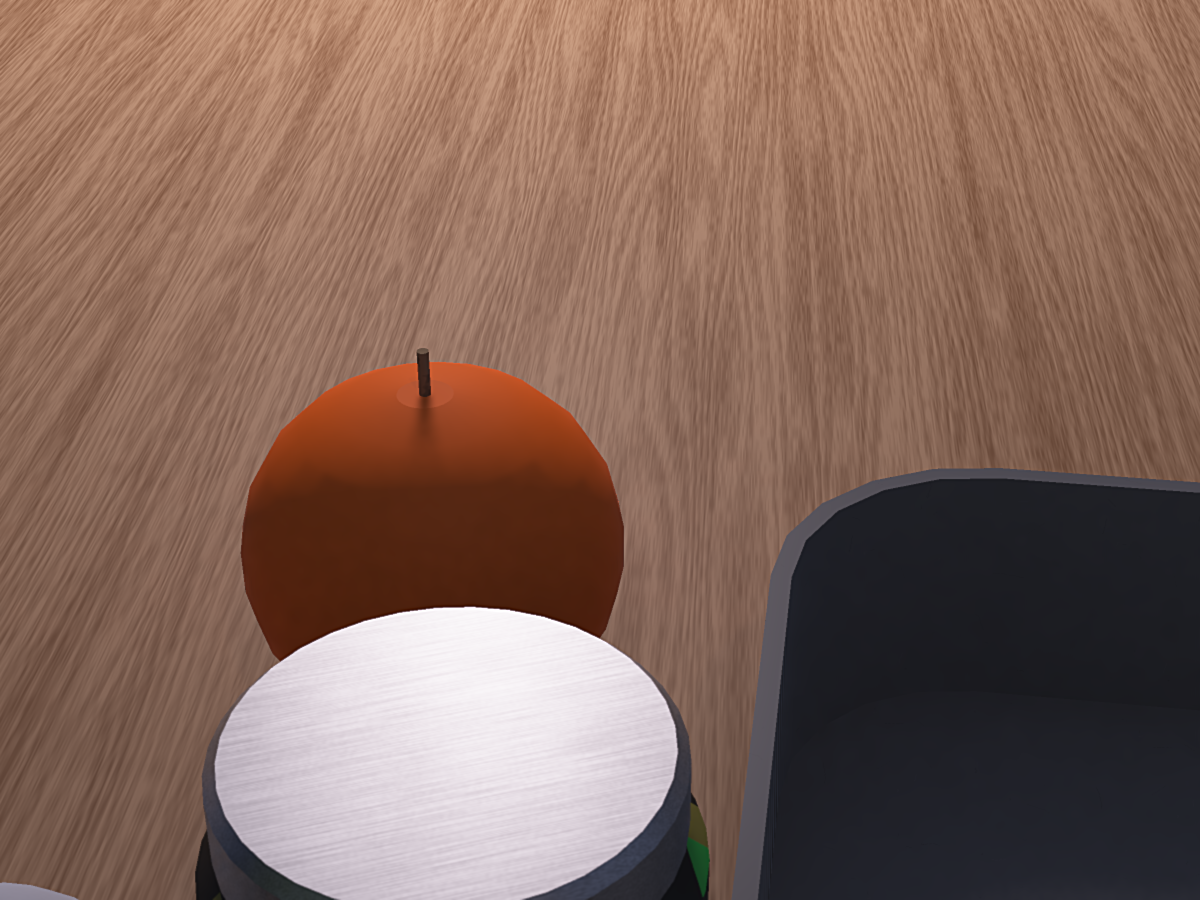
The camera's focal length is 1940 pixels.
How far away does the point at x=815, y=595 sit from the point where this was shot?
Roughly 399 millimeters.
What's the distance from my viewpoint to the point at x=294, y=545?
Roughly 390 millimeters.
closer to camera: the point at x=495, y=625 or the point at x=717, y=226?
The point at x=495, y=625.
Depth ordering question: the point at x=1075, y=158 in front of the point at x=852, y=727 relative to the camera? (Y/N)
N.
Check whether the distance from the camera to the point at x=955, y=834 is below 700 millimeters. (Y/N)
Y.
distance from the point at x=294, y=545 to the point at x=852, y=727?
Roughly 129 millimeters.
